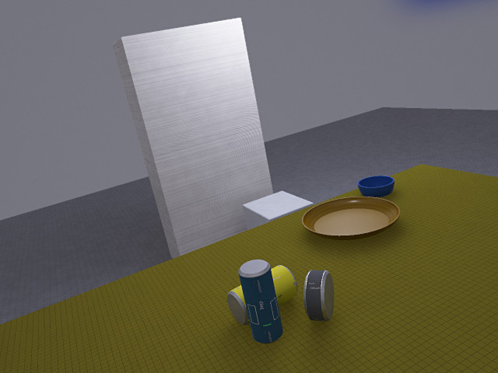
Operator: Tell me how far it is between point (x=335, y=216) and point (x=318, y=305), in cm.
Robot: 46.5
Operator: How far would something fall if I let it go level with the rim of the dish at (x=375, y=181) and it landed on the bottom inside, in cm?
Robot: 3.0
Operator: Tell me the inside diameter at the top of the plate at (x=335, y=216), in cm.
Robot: 23.6
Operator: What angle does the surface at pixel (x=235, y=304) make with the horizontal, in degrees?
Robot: 89
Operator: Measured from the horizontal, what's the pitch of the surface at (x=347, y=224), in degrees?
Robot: 0
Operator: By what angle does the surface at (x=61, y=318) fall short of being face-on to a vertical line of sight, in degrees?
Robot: 0
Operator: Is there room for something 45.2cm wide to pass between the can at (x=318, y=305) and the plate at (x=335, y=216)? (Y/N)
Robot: N.
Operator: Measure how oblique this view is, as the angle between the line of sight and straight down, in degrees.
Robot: 73
